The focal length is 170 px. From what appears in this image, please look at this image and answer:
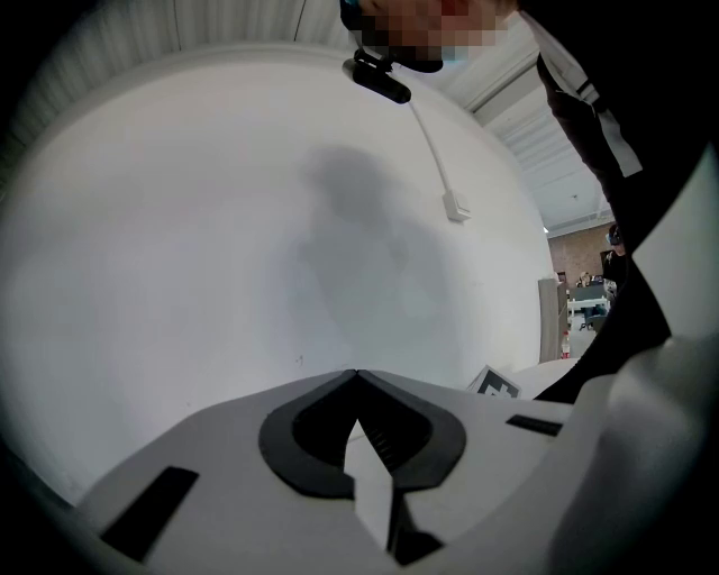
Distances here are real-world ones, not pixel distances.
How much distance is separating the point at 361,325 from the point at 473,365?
455mm

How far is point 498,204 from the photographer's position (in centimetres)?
66.4

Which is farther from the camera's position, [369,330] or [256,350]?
[369,330]

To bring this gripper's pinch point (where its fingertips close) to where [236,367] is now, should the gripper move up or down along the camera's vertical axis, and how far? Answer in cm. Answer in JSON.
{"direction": "down", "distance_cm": 10.1}

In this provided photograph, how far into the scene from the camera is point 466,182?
0.564 meters

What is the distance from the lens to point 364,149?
0.393 metres

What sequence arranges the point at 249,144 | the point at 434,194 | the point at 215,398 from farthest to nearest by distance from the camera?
1. the point at 434,194
2. the point at 249,144
3. the point at 215,398

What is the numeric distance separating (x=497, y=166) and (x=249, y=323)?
1.436 metres

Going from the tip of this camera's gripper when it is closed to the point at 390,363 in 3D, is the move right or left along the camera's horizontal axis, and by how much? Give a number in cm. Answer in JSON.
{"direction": "right", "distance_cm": 6.9}

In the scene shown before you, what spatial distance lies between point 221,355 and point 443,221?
2.138ft

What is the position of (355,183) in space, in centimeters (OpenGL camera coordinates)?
(-0.5, 24.8, -37.4)

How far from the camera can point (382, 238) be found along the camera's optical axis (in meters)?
0.388

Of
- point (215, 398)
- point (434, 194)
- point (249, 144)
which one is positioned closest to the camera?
point (215, 398)

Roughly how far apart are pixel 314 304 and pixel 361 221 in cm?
21.1

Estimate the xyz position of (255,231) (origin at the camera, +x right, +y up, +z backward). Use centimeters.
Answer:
(-19.6, 10.4, -28.9)

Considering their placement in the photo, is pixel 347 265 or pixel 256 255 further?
pixel 347 265

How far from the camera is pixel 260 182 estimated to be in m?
0.293

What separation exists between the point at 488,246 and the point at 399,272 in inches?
18.55

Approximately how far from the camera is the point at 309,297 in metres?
0.320

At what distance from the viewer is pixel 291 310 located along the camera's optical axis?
1.006 ft

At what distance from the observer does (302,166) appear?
0.328 m

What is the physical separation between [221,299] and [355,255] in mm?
277

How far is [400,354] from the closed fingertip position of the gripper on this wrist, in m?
0.312

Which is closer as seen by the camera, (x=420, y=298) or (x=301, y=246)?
(x=301, y=246)

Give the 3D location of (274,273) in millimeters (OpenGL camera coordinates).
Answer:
(-156, 24, -299)

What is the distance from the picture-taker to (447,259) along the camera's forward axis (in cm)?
46.6

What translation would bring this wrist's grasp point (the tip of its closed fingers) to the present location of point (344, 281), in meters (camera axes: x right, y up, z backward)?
(-0.036, 0.063, -0.238)
